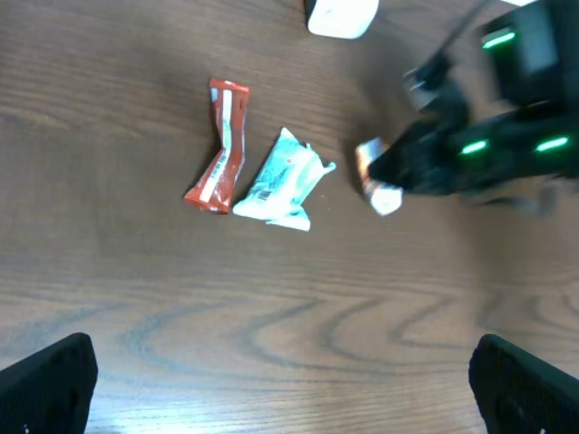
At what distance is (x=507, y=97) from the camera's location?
0.29 meters

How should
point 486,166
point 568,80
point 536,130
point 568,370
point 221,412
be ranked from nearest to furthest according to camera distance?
point 568,80 → point 536,130 → point 486,166 → point 221,412 → point 568,370

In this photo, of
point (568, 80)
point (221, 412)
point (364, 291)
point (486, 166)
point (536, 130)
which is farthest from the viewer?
point (364, 291)

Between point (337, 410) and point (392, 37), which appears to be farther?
point (392, 37)

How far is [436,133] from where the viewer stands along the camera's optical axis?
36.1 cm

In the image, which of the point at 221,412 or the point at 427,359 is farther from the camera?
the point at 427,359

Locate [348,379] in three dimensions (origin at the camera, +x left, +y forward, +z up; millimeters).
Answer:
(-68, 454, -188)

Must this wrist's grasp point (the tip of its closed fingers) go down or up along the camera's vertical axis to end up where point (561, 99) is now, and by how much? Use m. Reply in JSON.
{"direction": "up", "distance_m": 0.115}

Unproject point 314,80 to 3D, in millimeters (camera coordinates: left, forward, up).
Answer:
(-33, 532, 186)

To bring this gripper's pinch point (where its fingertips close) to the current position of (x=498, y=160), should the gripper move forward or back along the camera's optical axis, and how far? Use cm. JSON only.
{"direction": "forward", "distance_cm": 21.8}

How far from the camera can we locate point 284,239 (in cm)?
46.5

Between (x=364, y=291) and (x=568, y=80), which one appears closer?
(x=568, y=80)

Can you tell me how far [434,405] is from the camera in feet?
1.58

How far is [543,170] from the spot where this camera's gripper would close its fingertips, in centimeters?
28.1

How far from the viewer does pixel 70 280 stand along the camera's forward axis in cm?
38.0

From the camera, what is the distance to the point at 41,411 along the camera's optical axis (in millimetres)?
76

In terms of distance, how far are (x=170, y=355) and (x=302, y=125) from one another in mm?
314

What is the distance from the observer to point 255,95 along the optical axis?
1.627ft

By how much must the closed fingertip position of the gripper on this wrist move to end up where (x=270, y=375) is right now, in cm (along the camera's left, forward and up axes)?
(1.8, 33.0, -13.9)

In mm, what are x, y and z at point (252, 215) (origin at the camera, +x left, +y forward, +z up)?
(41, 440, 2)

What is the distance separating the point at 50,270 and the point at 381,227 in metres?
0.38

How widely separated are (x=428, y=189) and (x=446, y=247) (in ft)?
0.68

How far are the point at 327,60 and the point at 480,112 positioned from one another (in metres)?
0.27

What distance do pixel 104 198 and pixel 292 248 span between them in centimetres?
21.5

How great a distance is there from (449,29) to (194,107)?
456mm

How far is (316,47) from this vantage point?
546 mm

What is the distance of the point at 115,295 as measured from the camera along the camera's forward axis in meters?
0.39
